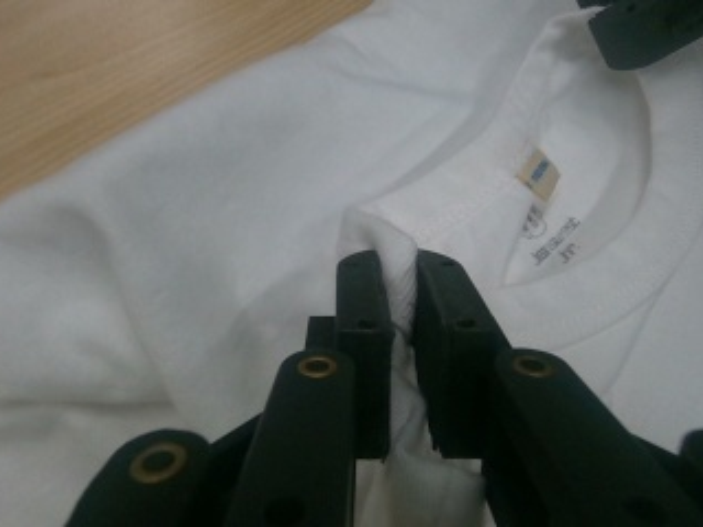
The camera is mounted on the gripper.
Q1. Which lies at the greater depth: the spot at (491, 499) or the spot at (649, 363)? Format: JSON
A1. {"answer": "spot at (649, 363)"}

Q2. Which lies at the greater depth: the spot at (488, 152) or the white t-shirt at (209, 220)? Format: JSON
A2. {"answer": "spot at (488, 152)"}

Q3. Which lies at the greater depth: the spot at (515, 304) or the neck label at (537, 172)? Format: JSON
A3. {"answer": "neck label at (537, 172)"}

